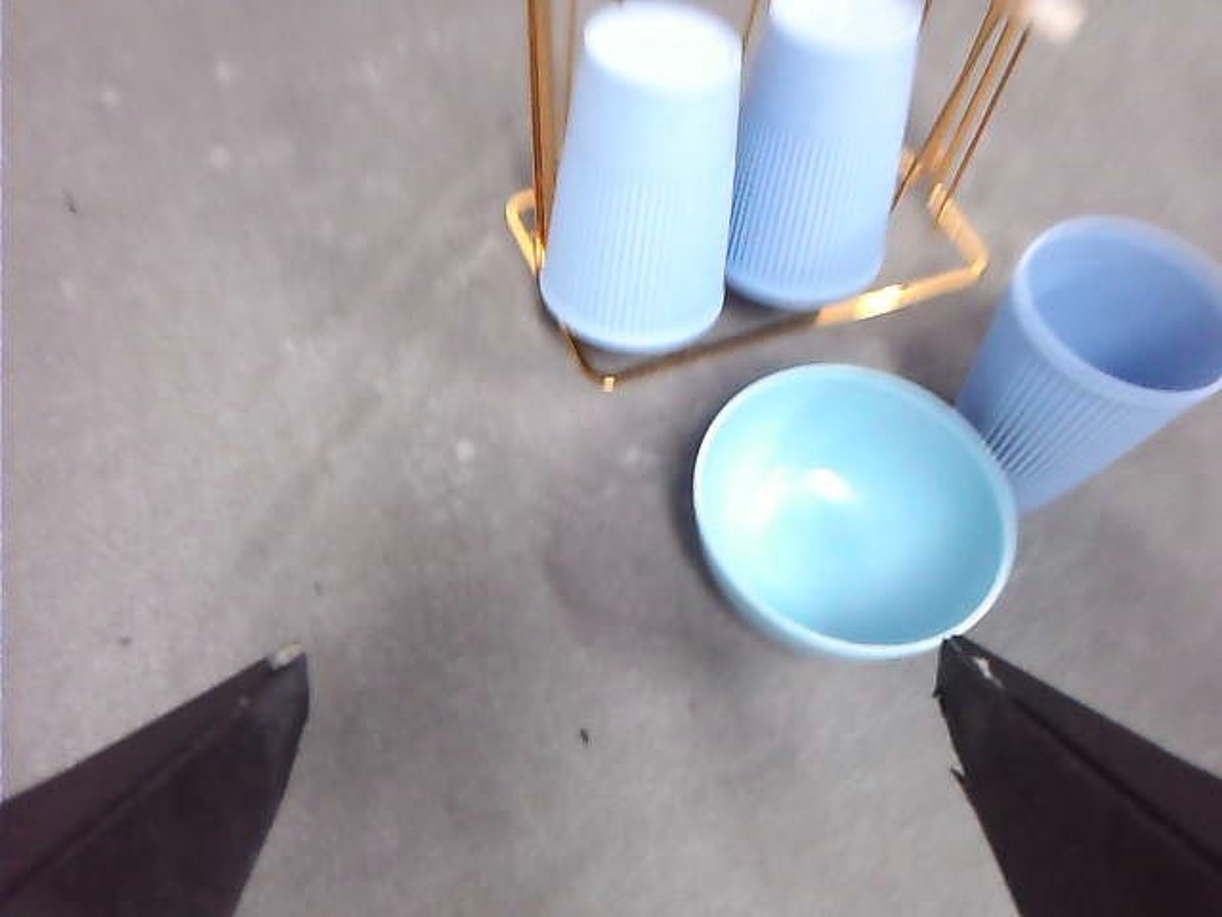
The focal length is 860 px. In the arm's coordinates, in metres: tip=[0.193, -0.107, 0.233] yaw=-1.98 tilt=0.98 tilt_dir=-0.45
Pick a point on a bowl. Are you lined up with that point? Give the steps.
Bowl: at (854, 507)
Spot straight below the gripper: (595, 911)
Gap right in the image ~ 0.109 m
Gap up in the image ~ 0.154 m
Image right, in the arm's axes = (cos(yaw), sin(yaw)) = (cos(-1.98), sin(-1.98)) = (-0.398, -0.917)
Image up, in the arm's axes = (-sin(yaw), cos(yaw)) = (0.917, -0.398)
Move = gap right * image right + gap up * image up = 0.109 * (-0.398, -0.917) + 0.154 * (0.917, -0.398) = (0.098, -0.161) m
New position = tip + move = (0.193, -0.107) + (0.098, -0.161) = (0.291, -0.268) m
Length of the move = sqrt(0.098**2 + (-0.161)**2) = 0.188 m
Lined up (within 0.02 m)? 0.188 >= 0.02, so no
